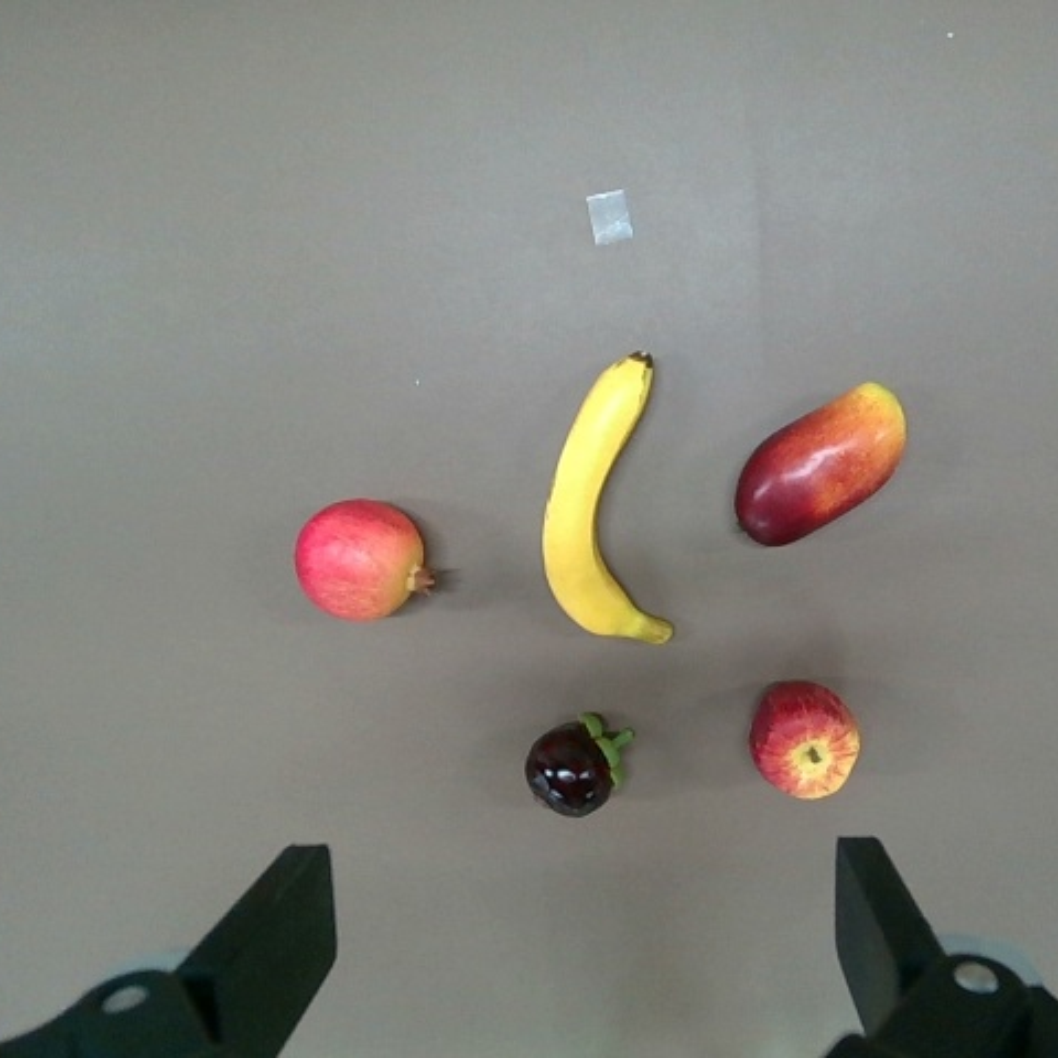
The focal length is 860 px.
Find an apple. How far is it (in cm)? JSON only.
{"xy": [805, 743], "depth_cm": 53.1}
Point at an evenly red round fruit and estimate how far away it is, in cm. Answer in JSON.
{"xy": [360, 567], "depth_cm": 51.5}
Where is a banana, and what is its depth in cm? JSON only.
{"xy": [585, 589], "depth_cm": 54.6}
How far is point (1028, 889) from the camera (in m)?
0.611
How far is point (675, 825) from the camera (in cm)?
61.4
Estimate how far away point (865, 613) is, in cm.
57.6
